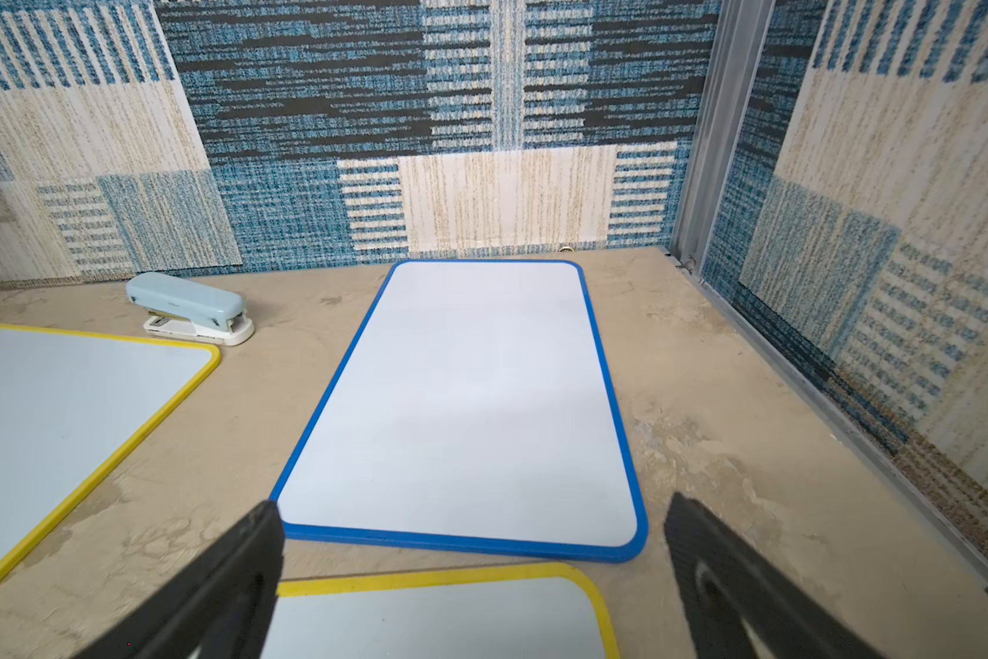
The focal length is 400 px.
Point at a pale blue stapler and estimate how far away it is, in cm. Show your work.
Pixel: (196, 312)
Endpoints: (182, 339), (196, 282)
Apparent size = √((196 - 182)² + (339 - 282)²) = 59 px
Actual size ≈ 5.1 cm
Distance from the camera = focal length · actual size / apparent size = 400 · 5.1 / 59 = 34.6 cm
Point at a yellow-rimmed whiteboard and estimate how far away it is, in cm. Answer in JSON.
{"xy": [39, 402], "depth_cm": 30.4}
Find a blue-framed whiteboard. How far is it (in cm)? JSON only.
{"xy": [463, 446], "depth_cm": 25.7}
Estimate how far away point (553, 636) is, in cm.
17.7
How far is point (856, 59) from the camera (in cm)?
29.9
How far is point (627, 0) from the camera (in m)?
0.388
